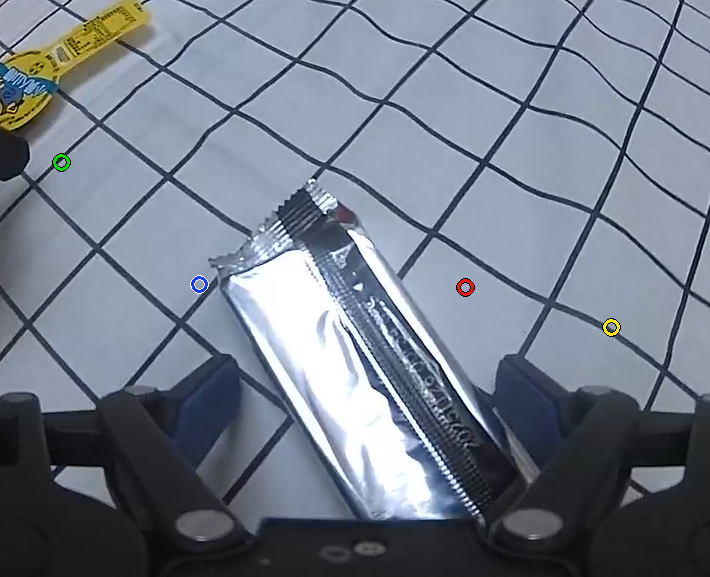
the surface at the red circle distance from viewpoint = 7.1 inches
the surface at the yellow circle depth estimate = 6.8 inches
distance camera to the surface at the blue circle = 7.1 inches
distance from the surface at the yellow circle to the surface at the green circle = 8.6 inches
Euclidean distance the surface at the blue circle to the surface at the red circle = 3.5 inches
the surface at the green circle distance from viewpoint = 7.9 inches
